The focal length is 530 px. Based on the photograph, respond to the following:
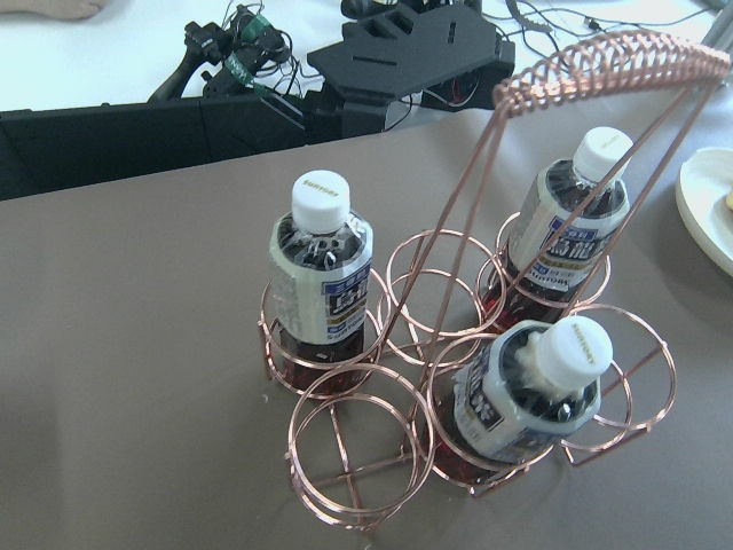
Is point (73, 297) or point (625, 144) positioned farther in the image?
point (73, 297)

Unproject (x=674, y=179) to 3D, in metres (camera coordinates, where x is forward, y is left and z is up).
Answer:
(0.609, -0.352, 0.113)

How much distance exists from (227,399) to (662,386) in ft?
1.240

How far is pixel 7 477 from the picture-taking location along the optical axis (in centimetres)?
38.1

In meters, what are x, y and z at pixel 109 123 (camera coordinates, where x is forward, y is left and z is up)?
(0.522, 0.253, 0.152)

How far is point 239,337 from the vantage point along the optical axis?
457 millimetres

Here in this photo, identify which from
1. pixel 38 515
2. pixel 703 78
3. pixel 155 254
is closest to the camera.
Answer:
pixel 703 78

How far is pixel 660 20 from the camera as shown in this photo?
969 mm

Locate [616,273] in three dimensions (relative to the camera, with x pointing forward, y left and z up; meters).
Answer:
(0.532, -0.249, 0.005)

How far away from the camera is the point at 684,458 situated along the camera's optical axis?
44.1cm

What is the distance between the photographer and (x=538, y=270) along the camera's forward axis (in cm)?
37.7

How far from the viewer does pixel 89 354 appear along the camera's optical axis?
0.436m

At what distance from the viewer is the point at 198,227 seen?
0.511 meters

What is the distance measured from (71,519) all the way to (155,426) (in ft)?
0.263

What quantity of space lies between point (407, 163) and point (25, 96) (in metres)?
0.537

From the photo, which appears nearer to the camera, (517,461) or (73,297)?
(517,461)

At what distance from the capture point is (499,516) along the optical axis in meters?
0.403

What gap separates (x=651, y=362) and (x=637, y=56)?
0.378 meters

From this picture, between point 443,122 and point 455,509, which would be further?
point 443,122

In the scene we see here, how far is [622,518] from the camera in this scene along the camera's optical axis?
0.411 metres

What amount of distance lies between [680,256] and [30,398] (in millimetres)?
614

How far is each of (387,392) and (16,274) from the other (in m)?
0.340

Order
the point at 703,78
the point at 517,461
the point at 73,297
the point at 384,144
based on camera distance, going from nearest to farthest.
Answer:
the point at 703,78 → the point at 517,461 → the point at 73,297 → the point at 384,144
